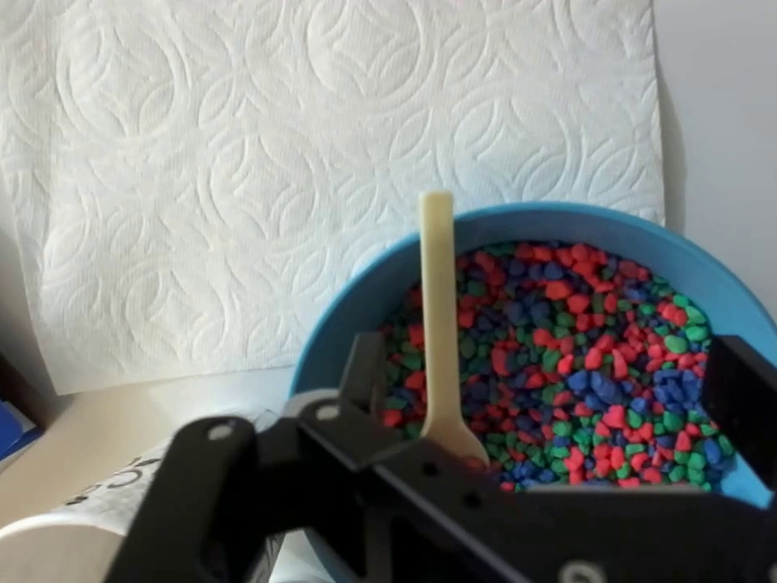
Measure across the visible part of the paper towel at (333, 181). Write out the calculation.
Actual size ~ 28.2 cm
Edges: (8, 193), (662, 169)
Size in the image = sqrt((662 - 8)**2 + (193 - 169)**2) = 654 px
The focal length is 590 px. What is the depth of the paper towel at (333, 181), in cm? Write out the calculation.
Depth = focal length * actual size / size in the image = 590 * 28.2 / 654 = 25.4 cm
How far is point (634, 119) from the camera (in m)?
0.23
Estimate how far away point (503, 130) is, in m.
0.24
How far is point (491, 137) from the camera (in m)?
0.24
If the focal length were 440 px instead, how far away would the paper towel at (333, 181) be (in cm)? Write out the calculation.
Depth = focal length * actual size / size in the image = 440 * 28.2 / 654 = 19.0 cm
